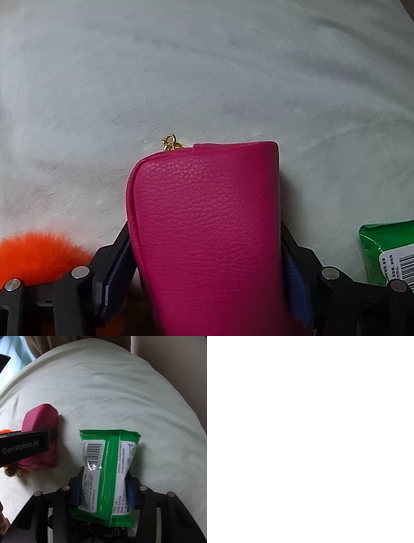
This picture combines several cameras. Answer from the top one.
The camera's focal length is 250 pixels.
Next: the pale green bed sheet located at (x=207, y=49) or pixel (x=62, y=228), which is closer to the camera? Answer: pixel (x=62, y=228)
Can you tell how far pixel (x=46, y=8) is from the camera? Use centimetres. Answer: 14.5cm
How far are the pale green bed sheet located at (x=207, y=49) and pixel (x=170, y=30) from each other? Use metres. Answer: 0.029m
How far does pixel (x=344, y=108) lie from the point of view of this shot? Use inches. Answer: 5.3in
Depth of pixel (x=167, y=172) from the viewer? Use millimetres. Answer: 84mm
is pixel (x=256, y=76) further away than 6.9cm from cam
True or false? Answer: true
